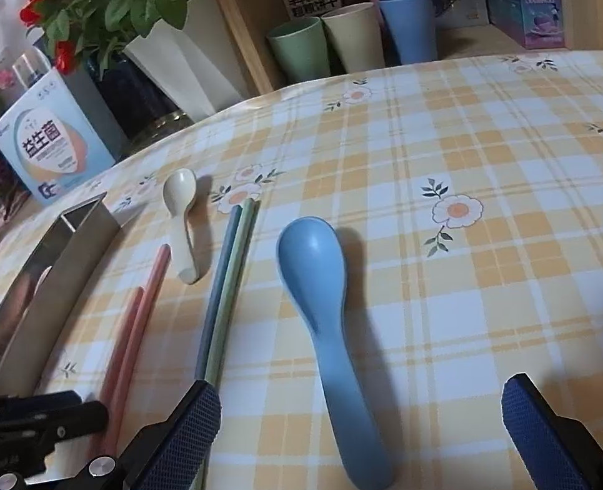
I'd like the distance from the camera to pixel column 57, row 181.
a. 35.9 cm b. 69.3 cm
b.
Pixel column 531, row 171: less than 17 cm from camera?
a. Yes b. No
b.
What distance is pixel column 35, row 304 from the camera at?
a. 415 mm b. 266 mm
b.
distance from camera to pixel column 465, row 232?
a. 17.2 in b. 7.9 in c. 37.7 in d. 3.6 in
b.
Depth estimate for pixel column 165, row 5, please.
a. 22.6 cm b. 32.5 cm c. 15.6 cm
b.
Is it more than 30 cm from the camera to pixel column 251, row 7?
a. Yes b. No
a.
